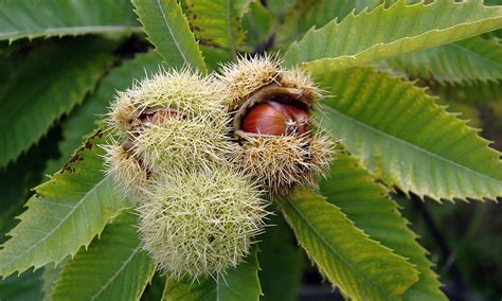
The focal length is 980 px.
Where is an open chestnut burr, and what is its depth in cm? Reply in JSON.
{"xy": [274, 125], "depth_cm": 45.5}
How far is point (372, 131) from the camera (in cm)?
54.8
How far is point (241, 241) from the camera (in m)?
0.441
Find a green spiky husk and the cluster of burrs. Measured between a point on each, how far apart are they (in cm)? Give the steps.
Green spiky husk: at (201, 220), depth ≈ 42.5 cm
Cluster of burrs: at (213, 158), depth ≈ 44.3 cm
Gap in the image plane ≈ 2.7 cm
Depth gap = 44.3 − 42.5 = 1.8 cm
Straight-line distance = √(gap in the image plane² + depth gap²) = √(2.7² + 1.8²) = 3.2 cm
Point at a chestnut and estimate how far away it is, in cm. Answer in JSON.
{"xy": [275, 119], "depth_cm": 45.6}
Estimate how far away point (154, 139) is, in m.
0.439
